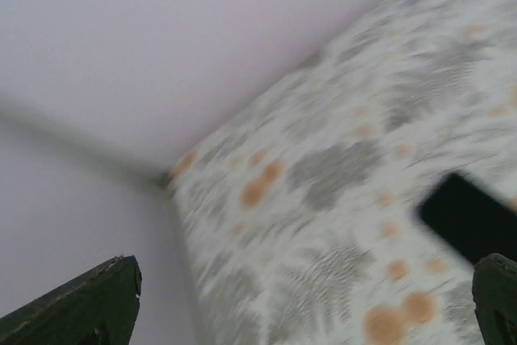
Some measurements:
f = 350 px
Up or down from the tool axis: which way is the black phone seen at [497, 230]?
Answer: down
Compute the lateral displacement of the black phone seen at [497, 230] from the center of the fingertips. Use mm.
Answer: right by 184mm
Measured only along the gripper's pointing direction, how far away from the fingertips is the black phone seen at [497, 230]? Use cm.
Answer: approximately 19.9cm
